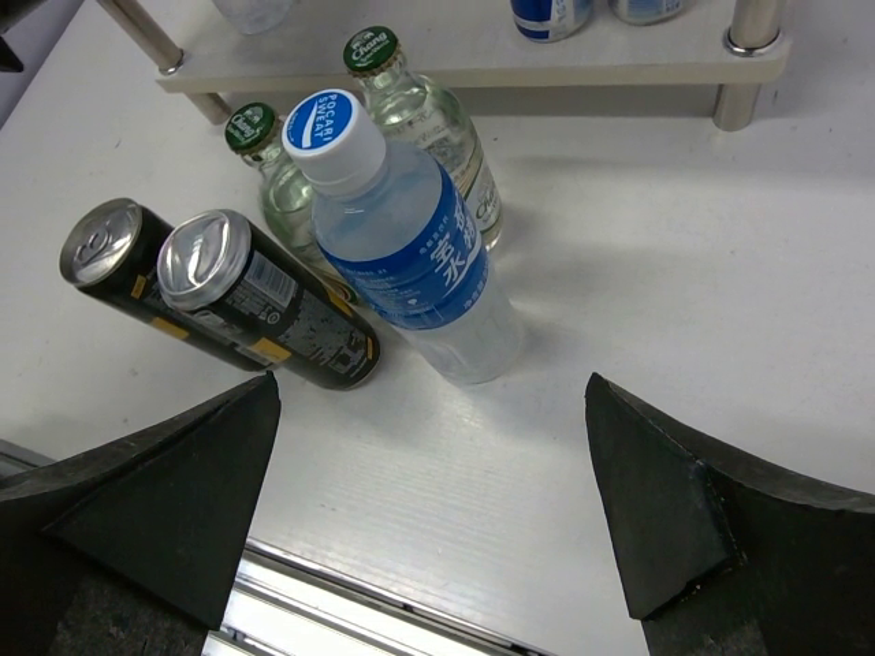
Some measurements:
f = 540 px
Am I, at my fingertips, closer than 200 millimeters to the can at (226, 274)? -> yes
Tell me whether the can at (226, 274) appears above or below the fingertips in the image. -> above
